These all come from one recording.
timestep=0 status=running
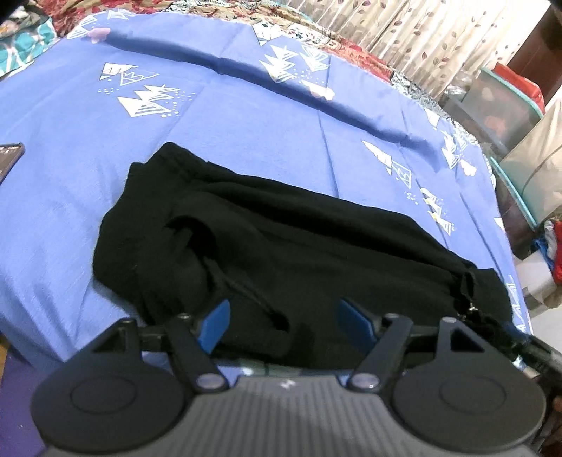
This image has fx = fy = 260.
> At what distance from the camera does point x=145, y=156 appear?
~0.255 m.
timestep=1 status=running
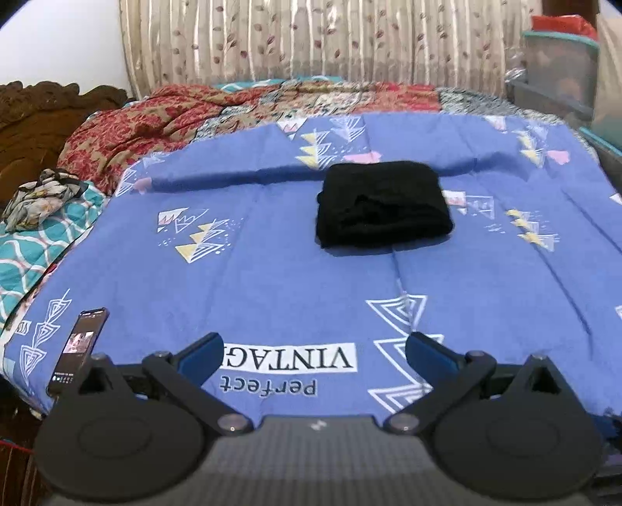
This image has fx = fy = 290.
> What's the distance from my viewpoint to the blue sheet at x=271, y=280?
~0.393 m.
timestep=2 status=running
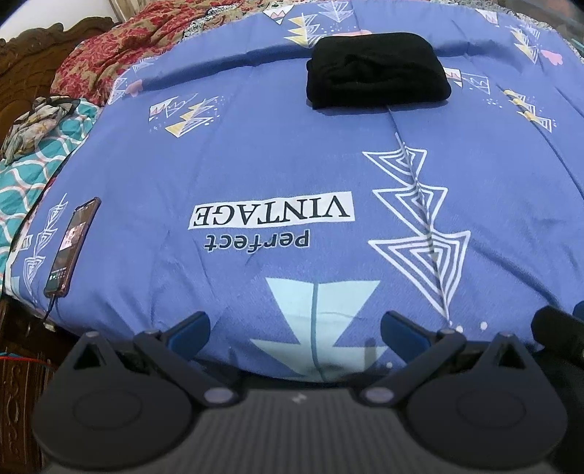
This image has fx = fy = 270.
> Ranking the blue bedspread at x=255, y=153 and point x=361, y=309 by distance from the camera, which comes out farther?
The blue bedspread at x=255, y=153.
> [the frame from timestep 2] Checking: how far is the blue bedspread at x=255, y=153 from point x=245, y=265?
~0.157 m.
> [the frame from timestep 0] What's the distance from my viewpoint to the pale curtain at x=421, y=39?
~0.957 m.
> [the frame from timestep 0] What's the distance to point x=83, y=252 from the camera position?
~0.168 m.
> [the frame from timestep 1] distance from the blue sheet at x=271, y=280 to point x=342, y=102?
~0.648 m.
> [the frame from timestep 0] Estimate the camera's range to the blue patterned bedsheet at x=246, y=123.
~0.391 m.
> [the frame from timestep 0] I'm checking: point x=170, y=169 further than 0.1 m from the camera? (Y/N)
Y.
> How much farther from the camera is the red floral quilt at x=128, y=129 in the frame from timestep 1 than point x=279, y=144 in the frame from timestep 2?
0.424 m.
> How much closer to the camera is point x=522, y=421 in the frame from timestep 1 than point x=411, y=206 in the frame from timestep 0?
0.418 m.
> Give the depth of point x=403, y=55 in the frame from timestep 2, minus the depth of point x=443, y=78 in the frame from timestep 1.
-0.836 m.
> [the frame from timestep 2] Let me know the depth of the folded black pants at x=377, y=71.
~0.294 m.
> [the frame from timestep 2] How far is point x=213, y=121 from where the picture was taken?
~0.376 m.
